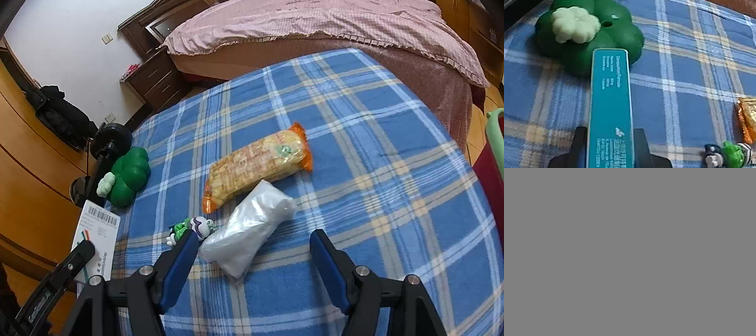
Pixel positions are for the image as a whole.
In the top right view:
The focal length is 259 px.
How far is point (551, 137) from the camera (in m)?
0.171
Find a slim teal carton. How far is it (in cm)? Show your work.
Position in the image: (610, 127)
Opposite edges: (587, 141), (634, 141)
Size in pixels = 634 - 587 = 47 px
Physical size ≈ 1.8 cm
Depth = focal length · physical size / size in pixels = 259 · 1.8 / 47 = 9.9 cm
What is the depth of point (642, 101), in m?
0.211
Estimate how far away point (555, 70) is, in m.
0.208
